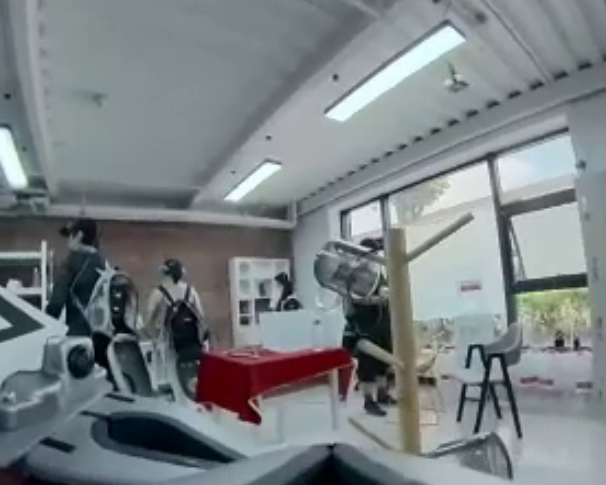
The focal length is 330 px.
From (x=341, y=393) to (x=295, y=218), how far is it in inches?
151.82

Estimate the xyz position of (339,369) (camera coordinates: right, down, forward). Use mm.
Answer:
(203, 728, 1797)

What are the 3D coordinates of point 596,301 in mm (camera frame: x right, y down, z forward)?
(2132, 377, 1873)

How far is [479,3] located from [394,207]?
295.3 cm

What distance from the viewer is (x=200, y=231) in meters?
4.931

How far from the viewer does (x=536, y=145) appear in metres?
2.978

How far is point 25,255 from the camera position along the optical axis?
333.8 cm

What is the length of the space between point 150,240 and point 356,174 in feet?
9.977

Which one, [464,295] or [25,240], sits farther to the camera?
[25,240]

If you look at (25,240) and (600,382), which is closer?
(600,382)

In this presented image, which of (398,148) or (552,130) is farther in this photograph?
(398,148)

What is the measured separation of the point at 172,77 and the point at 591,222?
11.156 feet

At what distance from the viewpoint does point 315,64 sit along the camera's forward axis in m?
2.335

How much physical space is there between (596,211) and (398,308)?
2.649 meters

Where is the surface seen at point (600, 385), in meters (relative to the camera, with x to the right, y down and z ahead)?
(2.184, 0.995, 1.746)

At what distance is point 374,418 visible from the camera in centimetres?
264.4

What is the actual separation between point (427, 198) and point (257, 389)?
344.4 cm

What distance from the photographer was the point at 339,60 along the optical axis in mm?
2189

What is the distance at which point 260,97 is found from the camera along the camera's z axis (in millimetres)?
2901

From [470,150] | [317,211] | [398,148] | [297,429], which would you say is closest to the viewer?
[297,429]

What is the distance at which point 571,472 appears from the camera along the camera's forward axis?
3.978 ft

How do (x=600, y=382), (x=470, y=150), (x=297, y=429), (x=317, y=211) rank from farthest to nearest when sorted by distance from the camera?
(x=317, y=211) > (x=470, y=150) > (x=297, y=429) > (x=600, y=382)

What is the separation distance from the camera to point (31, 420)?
4.24 inches
